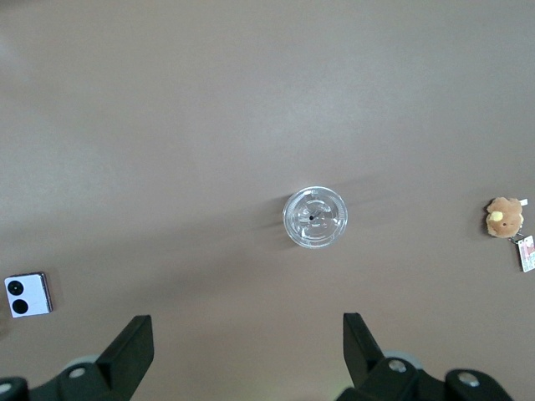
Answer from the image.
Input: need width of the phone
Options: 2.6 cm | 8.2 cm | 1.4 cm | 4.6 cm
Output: 8.2 cm
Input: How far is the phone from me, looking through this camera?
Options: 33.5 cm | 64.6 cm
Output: 64.6 cm
